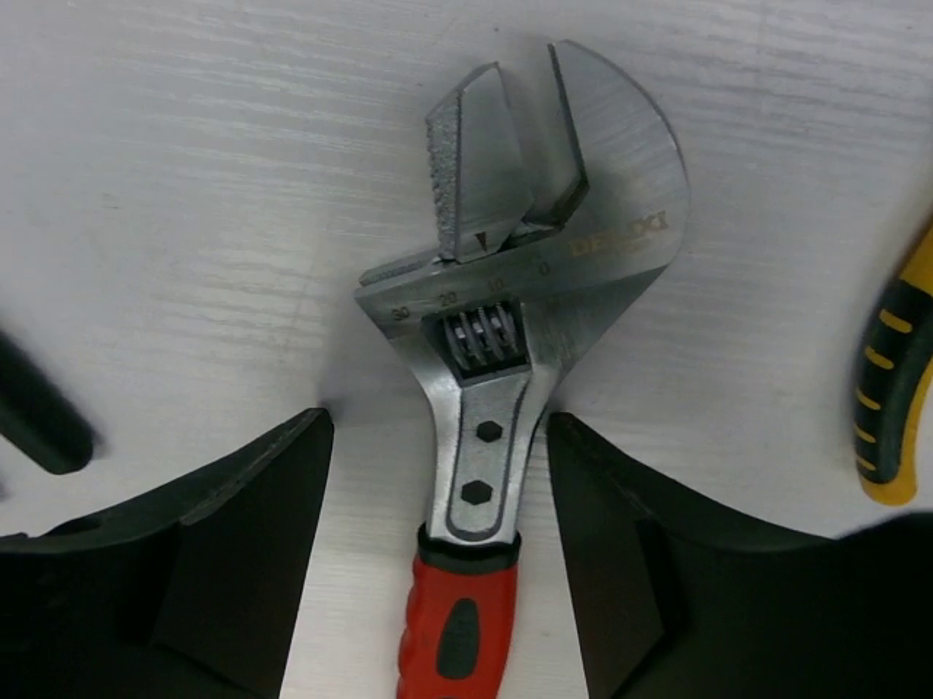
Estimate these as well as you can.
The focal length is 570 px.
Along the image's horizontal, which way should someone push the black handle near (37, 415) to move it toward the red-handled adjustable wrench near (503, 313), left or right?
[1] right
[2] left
[1]
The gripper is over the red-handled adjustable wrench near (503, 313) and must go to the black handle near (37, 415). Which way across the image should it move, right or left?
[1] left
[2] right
[1]
